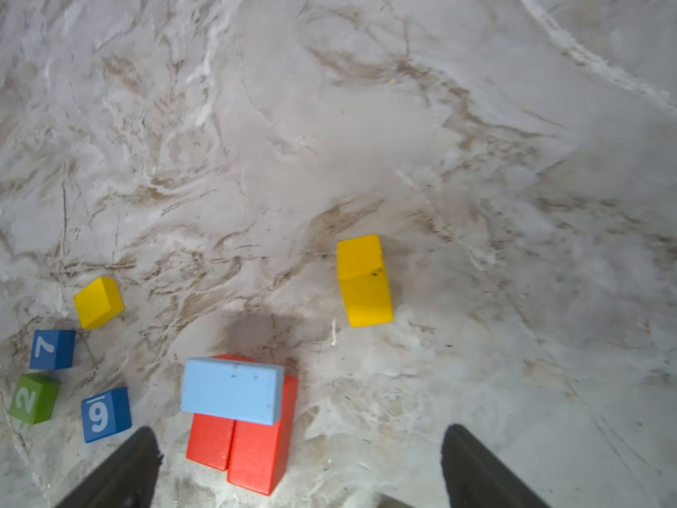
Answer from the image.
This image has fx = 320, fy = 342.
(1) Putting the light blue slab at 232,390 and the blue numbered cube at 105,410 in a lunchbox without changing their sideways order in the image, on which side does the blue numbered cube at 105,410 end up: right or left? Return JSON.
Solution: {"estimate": "left"}
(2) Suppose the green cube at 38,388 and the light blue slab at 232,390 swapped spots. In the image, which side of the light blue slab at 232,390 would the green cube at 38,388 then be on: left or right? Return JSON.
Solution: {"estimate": "right"}
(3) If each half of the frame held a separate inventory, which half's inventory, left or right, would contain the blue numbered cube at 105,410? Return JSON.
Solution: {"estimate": "left"}
